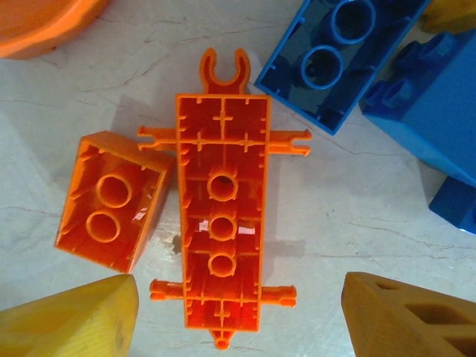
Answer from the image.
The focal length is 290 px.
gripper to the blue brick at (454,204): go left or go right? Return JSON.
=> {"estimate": "right"}
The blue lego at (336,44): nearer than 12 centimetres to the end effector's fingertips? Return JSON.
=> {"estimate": true}
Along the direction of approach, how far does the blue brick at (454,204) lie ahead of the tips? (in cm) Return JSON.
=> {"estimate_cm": 3.1}
